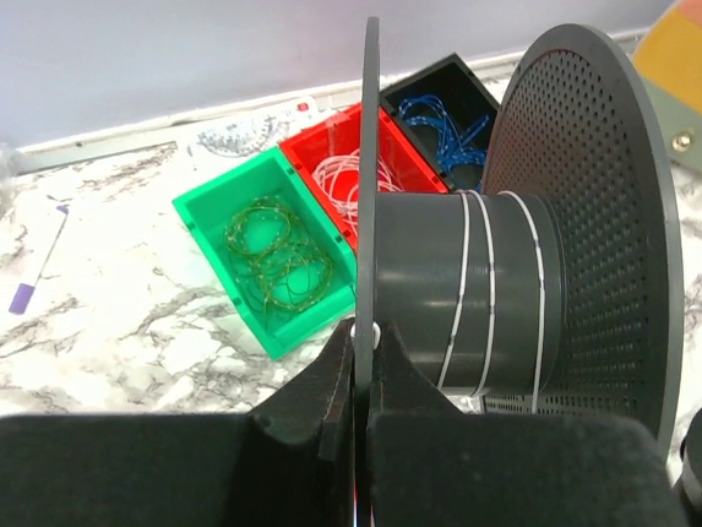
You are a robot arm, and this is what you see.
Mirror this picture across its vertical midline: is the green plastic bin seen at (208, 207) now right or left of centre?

right

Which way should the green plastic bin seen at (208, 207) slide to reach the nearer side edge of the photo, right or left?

left

